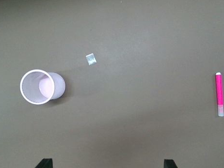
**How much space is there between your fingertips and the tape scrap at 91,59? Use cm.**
approximately 43.8 cm

